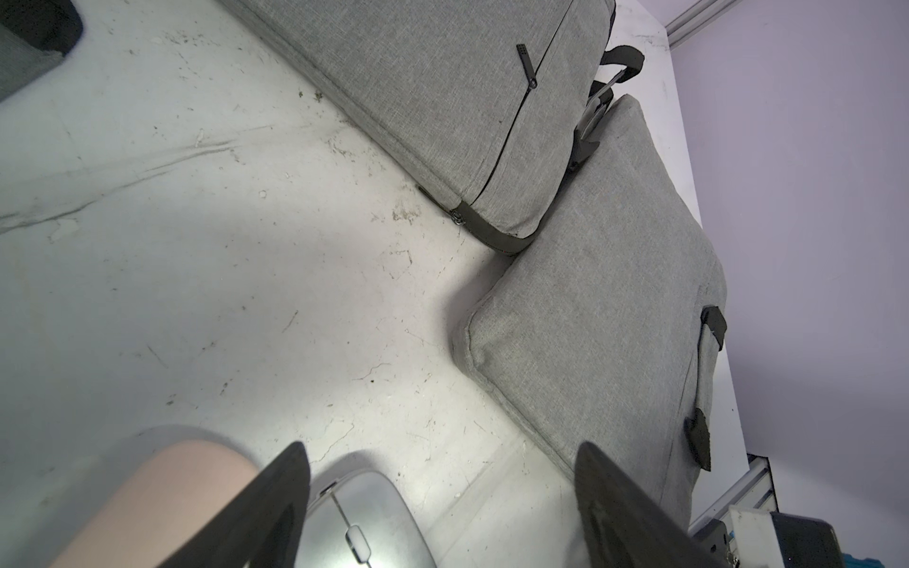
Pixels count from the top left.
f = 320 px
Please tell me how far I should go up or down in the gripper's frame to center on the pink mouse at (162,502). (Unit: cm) 3.8 centimetres down
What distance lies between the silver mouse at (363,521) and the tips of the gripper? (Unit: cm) 10.3 centimetres
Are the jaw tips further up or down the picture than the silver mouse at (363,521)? up
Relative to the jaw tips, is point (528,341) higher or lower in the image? higher
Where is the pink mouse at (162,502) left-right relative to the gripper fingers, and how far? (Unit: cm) 11.0 centimetres left
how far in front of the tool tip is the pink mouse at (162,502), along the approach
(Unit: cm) 1.0 centimetres
